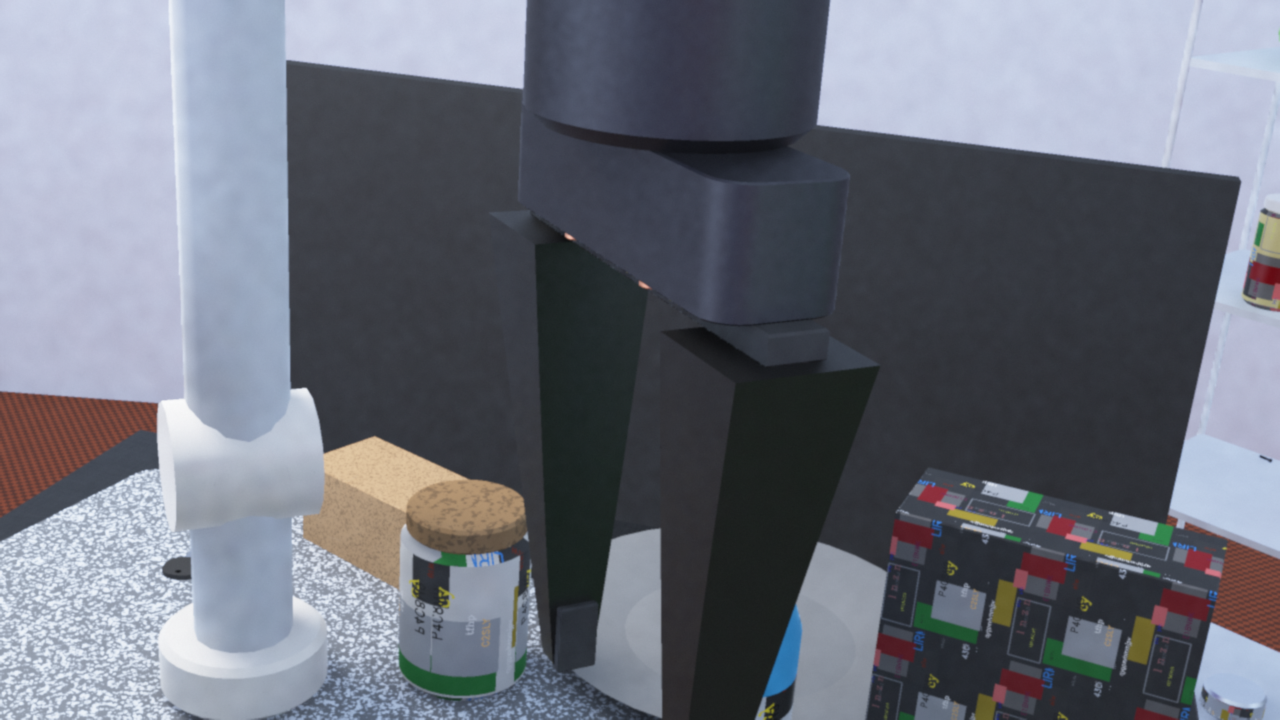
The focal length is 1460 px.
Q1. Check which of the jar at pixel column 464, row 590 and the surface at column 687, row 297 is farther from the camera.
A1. jar at pixel column 464, row 590

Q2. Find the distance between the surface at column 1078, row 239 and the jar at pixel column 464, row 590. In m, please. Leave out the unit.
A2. 0.626

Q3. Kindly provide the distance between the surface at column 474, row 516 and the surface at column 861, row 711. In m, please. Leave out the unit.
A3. 0.251

